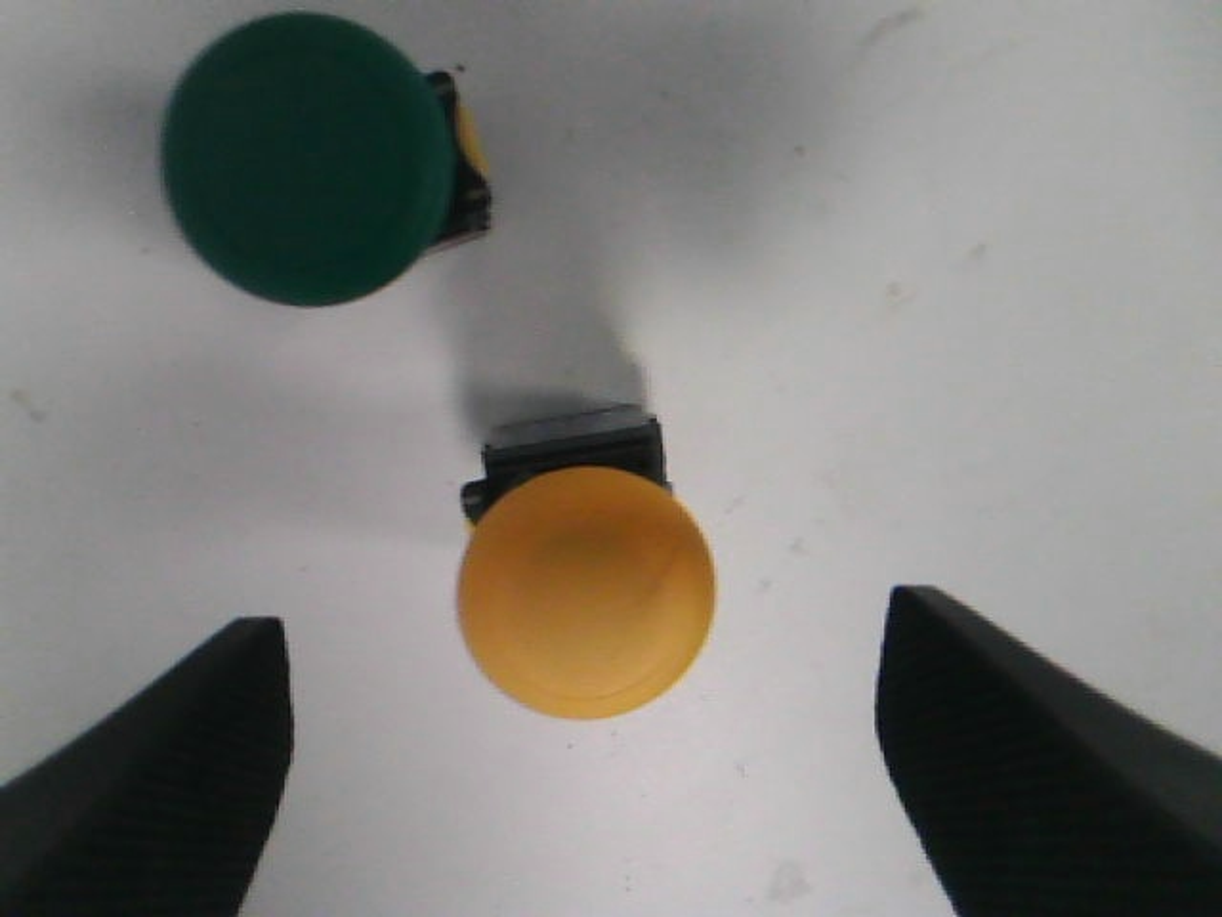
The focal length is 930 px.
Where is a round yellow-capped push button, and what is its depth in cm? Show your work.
Location: (587, 587)
Edge pixels: (457, 593), (716, 593)
Size in the image = 716 - 457 = 259 px
Real size ~ 4.0 cm
Distance from the camera = focal length * real size / size in the image = 930 * 4.0 / 259 = 14.4 cm
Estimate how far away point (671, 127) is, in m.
0.207
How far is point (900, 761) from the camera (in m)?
0.110
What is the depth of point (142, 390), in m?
0.211
